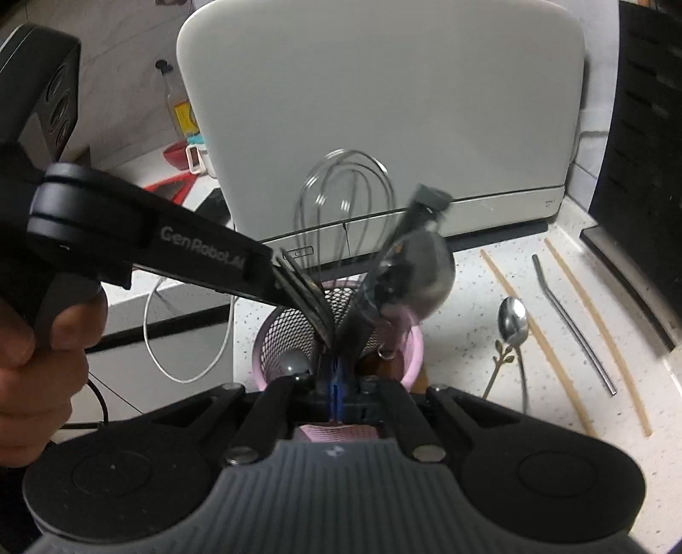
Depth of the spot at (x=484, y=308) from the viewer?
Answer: The range from the camera to the spot at (x=484, y=308) is 27.9 cm.
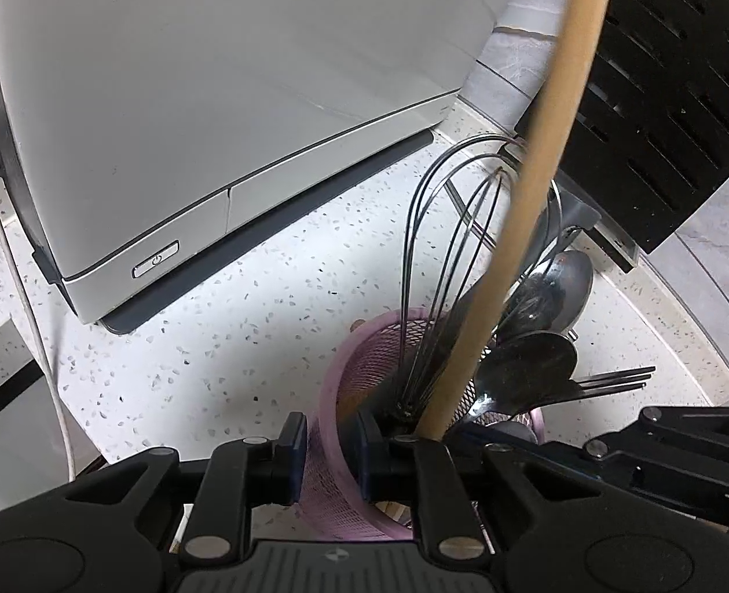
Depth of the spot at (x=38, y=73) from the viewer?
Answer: The range from the camera to the spot at (x=38, y=73) is 8.1 cm.
